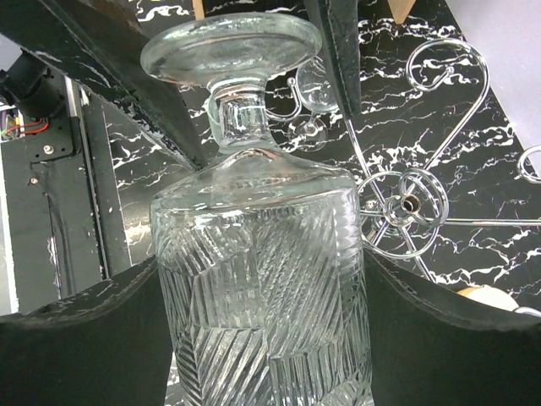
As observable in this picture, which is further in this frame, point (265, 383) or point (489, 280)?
point (489, 280)

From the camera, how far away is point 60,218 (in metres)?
0.51

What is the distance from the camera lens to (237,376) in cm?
8.8

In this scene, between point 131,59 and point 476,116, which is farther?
point 476,116

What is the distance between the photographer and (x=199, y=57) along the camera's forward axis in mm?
94

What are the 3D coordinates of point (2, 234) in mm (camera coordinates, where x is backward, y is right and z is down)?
(-495, -409, 43)

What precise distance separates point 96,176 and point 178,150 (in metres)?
0.50

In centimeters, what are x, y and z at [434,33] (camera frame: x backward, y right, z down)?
(-65.5, 32.0, -34.6)

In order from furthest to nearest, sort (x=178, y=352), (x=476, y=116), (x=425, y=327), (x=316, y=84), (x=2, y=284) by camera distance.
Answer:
1. (x=476, y=116)
2. (x=2, y=284)
3. (x=316, y=84)
4. (x=178, y=352)
5. (x=425, y=327)

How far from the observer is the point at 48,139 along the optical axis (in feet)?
1.75

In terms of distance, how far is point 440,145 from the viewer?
0.58 metres

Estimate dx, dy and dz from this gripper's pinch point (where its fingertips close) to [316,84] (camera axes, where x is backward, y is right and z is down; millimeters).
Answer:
(-279, 57, -178)

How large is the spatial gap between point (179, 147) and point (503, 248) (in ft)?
1.98

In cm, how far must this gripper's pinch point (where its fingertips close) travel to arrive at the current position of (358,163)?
45.3

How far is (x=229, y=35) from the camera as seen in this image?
88 mm

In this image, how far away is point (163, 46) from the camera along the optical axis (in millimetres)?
91

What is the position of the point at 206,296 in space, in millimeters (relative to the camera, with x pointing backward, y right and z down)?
(-88, -18, 24)

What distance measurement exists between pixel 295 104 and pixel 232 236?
0.54 m

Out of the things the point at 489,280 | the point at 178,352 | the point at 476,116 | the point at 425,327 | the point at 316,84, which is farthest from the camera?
the point at 476,116

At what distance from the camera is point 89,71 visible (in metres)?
0.09

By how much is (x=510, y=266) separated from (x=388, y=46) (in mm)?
451

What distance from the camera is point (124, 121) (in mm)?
560

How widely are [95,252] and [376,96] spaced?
54.4 centimetres

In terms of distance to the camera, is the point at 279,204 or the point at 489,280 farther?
the point at 489,280

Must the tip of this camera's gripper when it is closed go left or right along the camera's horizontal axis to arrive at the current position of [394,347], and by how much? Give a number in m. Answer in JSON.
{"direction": "right", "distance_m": 0.037}

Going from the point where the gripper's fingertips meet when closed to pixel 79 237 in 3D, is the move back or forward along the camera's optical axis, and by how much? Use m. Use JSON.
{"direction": "forward", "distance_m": 0.352}

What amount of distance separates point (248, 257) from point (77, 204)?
0.52 metres
